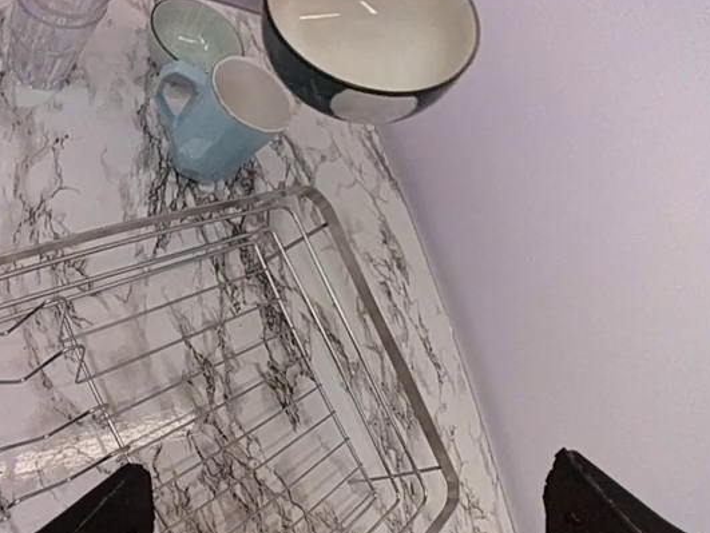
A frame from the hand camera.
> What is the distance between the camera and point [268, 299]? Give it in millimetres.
443 mm
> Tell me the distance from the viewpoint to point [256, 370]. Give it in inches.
16 in
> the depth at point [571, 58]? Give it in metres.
0.53 m
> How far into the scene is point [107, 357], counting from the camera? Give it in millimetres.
310 mm
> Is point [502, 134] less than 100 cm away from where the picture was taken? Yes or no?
Yes
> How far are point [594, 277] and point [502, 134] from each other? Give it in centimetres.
23 cm
